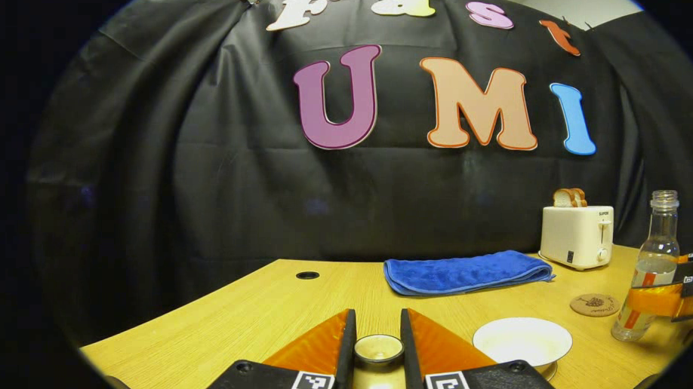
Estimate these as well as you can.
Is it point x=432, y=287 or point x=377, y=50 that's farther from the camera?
Point x=377, y=50.
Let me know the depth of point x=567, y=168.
0.489 metres.
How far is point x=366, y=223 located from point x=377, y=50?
0.587 metres.
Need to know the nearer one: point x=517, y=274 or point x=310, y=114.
Point x=517, y=274.
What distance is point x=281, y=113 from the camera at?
0.675 metres.
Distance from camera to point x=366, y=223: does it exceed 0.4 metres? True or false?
True.
